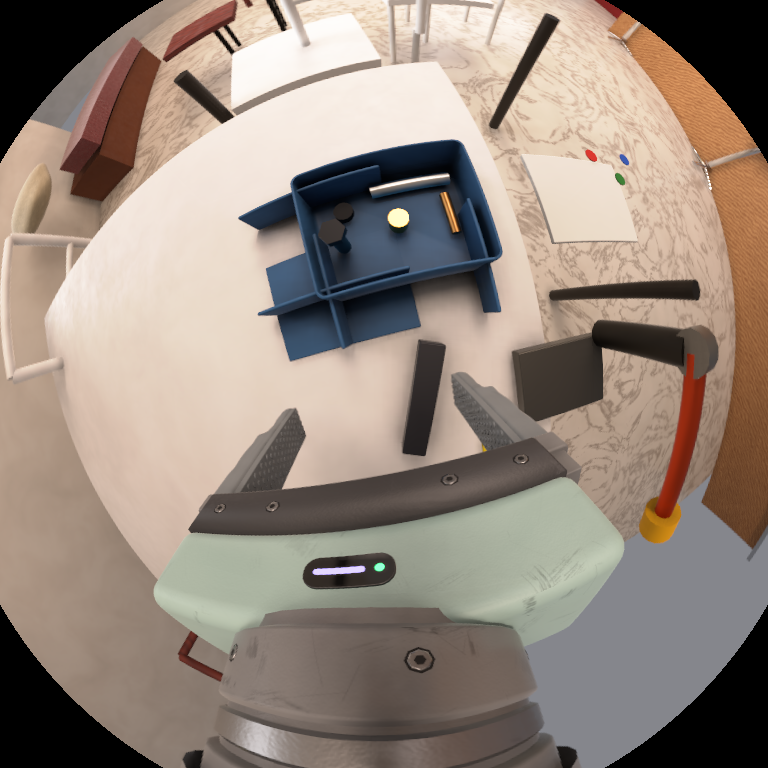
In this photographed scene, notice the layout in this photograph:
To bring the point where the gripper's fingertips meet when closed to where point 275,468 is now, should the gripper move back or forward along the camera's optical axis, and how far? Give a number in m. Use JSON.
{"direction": "back", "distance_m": 0.054}

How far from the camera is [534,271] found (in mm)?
943

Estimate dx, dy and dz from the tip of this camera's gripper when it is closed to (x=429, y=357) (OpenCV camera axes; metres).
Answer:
(0.053, -0.043, 0.086)

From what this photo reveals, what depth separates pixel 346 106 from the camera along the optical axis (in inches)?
8.57

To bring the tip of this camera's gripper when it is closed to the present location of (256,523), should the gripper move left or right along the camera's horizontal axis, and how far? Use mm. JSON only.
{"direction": "left", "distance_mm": 29}

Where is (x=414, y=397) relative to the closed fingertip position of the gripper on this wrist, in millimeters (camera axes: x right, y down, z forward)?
(38, -2, 98)

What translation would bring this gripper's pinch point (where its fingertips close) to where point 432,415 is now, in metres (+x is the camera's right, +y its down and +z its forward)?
(0.059, 0.018, 0.102)

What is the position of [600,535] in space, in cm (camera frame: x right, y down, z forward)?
(4.1, 2.9, 3.3)

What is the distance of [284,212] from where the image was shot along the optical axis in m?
0.25

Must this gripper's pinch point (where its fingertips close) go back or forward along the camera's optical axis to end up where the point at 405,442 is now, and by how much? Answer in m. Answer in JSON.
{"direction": "forward", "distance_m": 0.111}

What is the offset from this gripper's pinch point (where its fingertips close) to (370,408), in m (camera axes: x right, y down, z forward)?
(-0.010, 0.013, 0.133)

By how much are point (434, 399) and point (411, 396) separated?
0.98 inches

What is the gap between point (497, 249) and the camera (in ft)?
0.71

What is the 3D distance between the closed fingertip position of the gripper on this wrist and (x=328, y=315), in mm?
152

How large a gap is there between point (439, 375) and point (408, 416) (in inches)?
2.21

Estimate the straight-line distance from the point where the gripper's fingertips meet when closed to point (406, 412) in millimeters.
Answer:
137

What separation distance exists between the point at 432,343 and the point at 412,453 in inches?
4.98

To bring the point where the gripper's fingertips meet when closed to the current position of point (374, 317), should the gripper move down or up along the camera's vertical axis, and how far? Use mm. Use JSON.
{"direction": "up", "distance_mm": 89}

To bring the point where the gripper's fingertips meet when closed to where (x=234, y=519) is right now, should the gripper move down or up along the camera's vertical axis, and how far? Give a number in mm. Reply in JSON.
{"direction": "down", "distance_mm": 24}

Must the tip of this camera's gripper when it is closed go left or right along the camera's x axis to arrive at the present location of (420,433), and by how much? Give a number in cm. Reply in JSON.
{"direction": "right", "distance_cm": 4.7}
